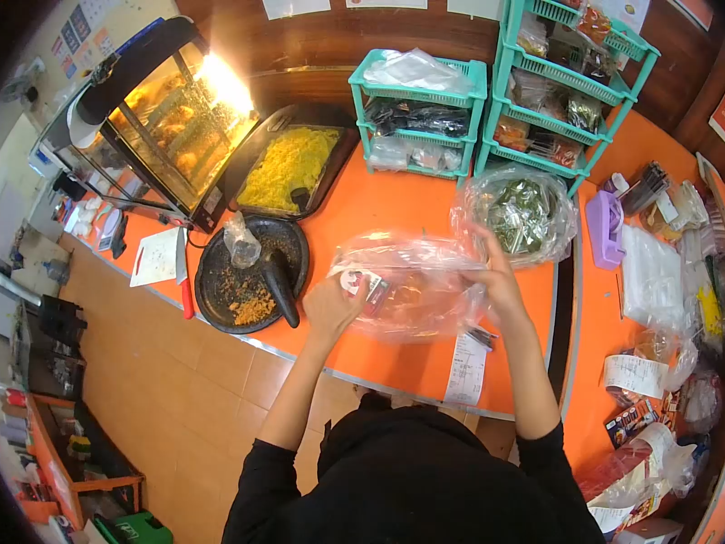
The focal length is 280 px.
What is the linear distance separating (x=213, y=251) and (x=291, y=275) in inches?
10.65

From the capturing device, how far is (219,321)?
640 mm

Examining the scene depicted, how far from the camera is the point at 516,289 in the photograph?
13.00 inches

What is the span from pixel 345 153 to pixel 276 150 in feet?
0.76

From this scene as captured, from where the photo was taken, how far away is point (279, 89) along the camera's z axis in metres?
0.80

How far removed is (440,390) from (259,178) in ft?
2.57

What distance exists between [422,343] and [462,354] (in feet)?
0.32

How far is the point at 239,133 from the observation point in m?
0.83

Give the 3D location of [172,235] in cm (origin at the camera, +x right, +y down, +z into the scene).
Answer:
(-70.6, -14.0, 85.0)

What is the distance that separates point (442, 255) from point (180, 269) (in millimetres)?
830

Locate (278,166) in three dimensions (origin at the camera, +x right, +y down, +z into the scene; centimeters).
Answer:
(-26.4, -32.9, 79.8)

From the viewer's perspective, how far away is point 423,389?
582 millimetres

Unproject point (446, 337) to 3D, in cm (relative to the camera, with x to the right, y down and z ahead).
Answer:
(19.2, 14.9, 60.7)

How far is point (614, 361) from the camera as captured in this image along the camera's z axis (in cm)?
40.3

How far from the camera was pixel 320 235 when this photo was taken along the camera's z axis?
76.8 cm

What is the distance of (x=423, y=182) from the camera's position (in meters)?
0.79

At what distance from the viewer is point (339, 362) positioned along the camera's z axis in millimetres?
619
